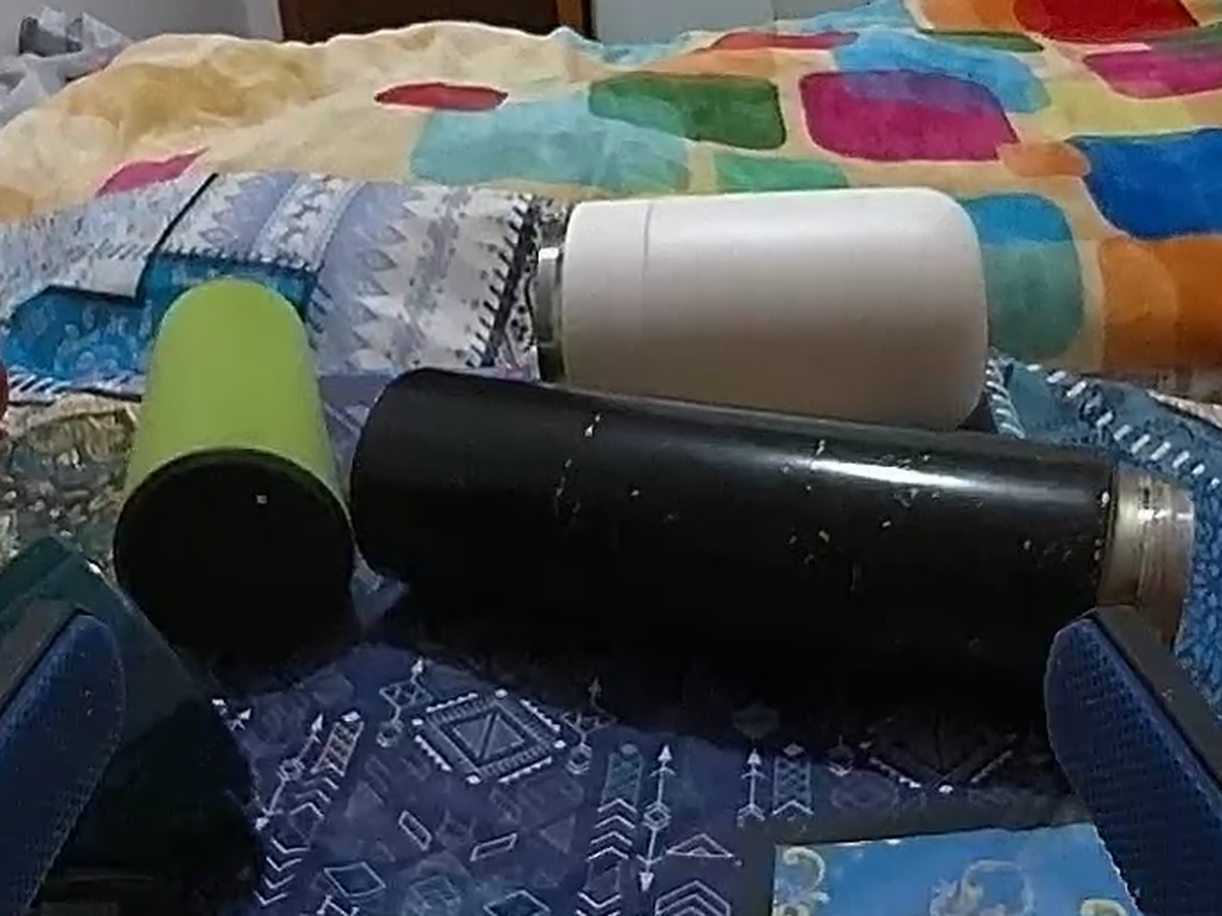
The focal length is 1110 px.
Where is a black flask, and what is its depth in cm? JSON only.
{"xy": [736, 514], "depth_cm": 24.3}
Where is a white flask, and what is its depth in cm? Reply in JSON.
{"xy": [764, 292], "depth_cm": 33.0}
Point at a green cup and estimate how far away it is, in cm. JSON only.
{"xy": [228, 471], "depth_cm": 26.9}
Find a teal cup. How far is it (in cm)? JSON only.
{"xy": [176, 746], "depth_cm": 19.4}
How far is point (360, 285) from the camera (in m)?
0.642
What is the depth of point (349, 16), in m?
2.924
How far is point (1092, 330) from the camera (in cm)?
63.2
